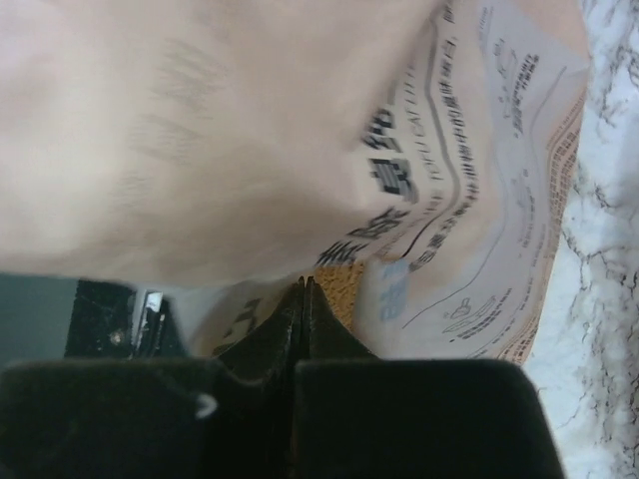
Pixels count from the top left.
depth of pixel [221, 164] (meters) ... 0.057
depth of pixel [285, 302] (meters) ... 0.123
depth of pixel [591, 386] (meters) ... 0.253
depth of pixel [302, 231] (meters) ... 0.078
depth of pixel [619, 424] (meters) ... 0.250
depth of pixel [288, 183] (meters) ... 0.066
